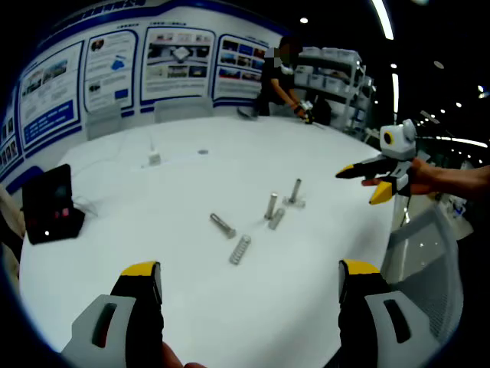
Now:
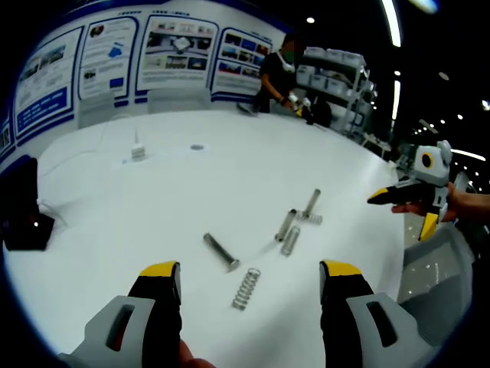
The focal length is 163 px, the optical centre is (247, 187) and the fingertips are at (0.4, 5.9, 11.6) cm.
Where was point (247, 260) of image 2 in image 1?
[242, 231]
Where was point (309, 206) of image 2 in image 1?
[294, 193]
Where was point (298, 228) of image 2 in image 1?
[282, 210]
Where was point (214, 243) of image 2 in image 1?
[218, 219]
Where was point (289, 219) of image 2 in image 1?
[272, 200]
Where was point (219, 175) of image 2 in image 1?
[223, 172]
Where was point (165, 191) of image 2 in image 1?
[180, 186]
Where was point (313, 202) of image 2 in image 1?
[296, 190]
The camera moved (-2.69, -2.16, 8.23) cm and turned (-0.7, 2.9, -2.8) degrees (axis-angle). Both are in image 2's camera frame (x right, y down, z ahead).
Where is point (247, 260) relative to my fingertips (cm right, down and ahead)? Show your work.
Match in image 1: (242, 231)
Lens distortion: too large to triangulate
Depth by eye ~ 19.7 cm
Right of the camera ~ 0.0 cm
Down from the camera ~ 9.4 cm
Offset = (right, down, depth) - fingertips = (0.0, 9.4, 19.7) - (0.4, 5.9, 11.6) = (-0.4, 3.5, 8.1) cm
If I closed now, would that point be between the fingertips? no
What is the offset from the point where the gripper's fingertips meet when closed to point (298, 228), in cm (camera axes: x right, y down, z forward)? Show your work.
Match in image 1: (282, 210)
Lens distortion: small
Corrected for the turn = (282, 210) rotated by (0.7, -2.9, 2.8) degrees = (272, 209)
Disparity in x = 272 - 298 = -26 px
Pixels from centre = 272 - 247 = 25 px
Depth = (focal length * move right - pixels from centre * move ahead) / disparity = (163 * (-2.69) - 25 * 8.23) / (-26) = (-438.47 - 205.75) / (-26) = -644.22 / (-26) = 24.8 cm
Right of the camera ~ 8.2 cm
Down from the camera ~ 6.5 cm
Offset = (right, down, depth) - fingertips = (8.2, 6.5, 24.8) - (0.4, 5.9, 11.6) = (7.8, 0.6, 13.2) cm
If I closed now, would that point be between the fingertips? no
